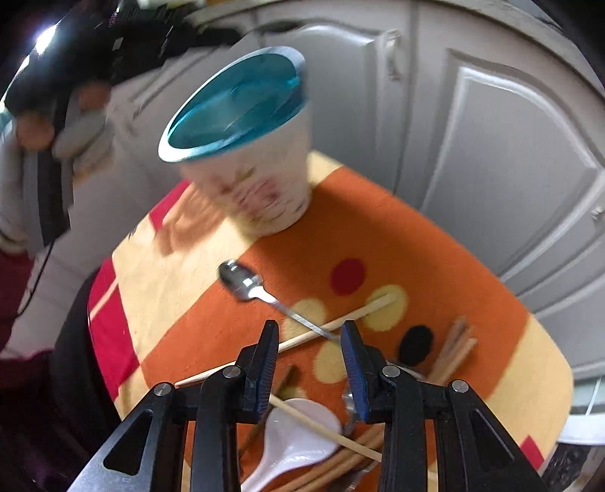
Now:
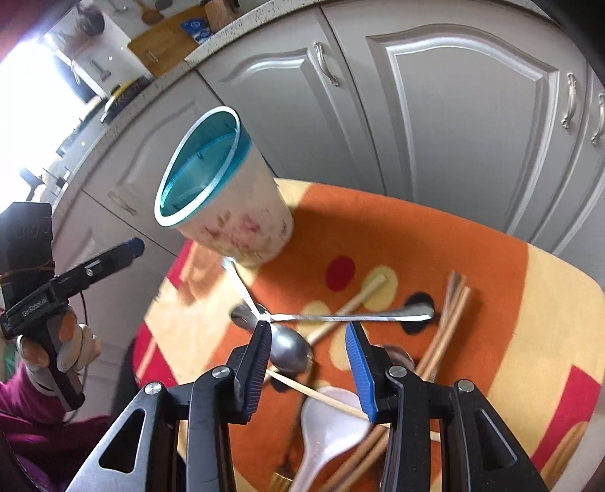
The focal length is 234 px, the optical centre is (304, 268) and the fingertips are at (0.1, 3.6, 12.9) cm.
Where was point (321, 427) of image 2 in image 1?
[285, 437]
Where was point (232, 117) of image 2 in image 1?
[290, 65]
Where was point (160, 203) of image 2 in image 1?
[169, 130]
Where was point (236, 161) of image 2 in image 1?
[280, 116]
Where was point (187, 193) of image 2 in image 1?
[205, 130]
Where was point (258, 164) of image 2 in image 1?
[302, 127]
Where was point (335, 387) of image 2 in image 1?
[310, 400]
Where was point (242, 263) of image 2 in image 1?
[241, 227]
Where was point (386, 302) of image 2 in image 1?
[388, 325]
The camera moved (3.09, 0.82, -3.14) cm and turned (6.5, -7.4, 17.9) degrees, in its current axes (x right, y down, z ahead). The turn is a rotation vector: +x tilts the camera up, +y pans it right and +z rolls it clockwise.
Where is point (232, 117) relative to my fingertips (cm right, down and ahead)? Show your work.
Same point in image 1: (290, 65)
Lens distortion: noticeable, but triangulation still works here
With the camera's turn undone = (290, 65) rotated by (-6.5, 7.4, -17.9) degrees = (268, 118)
Disparity in x = 268 - 232 = 36 px
Pixels from centre = 268 - 304 = -36 px
Depth = (focal length × move right - pixels from centre × move ahead) / disparity = (234 × 3.09 - (-36) × (-3.14)) / 36 = (723.06 - 113.04) / 36 = 610.02 / 36 = 16.9 cm
Right of the camera ≈ -6.4 cm
Down from the camera ≈ -13.5 cm
From the fingertips = (right, down, depth) - fingertips = (-6.4, -13.5, 16.9) - (0.1, 3.6, 12.9) = (-6.5, -17.1, 4.0) cm
If I closed now, would that point be between the fingertips? no
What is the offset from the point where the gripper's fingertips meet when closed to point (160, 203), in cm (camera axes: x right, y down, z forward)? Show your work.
Same point in image 1: (169, 130)
Lens distortion: too large to triangulate
Estimated depth ≈ 20.1 cm
Right of the camera ≈ -14.9 cm
Down from the camera ≈ -6.7 cm
From the fingertips = (right, down, depth) - fingertips = (-14.9, -6.7, 20.1) - (0.1, 3.6, 12.9) = (-15.0, -10.3, 7.2) cm
If I closed now, would that point be between the fingertips? no
